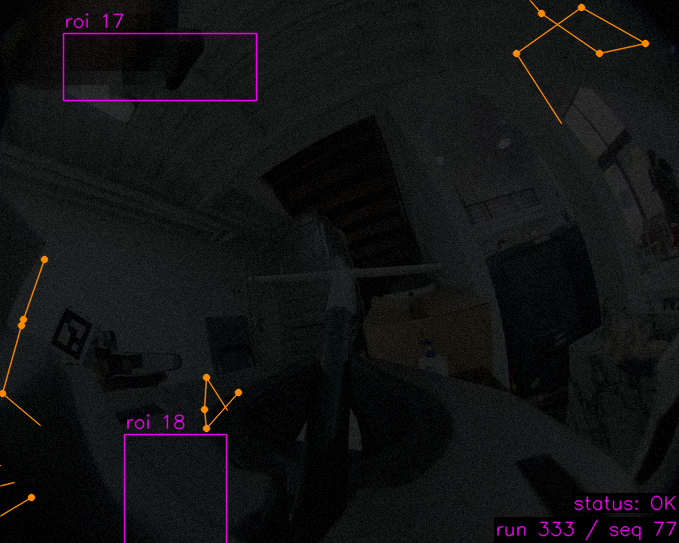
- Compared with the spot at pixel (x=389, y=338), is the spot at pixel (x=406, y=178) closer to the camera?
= nope
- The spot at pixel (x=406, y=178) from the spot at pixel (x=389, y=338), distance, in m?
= 1.66
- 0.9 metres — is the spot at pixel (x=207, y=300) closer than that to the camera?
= nope
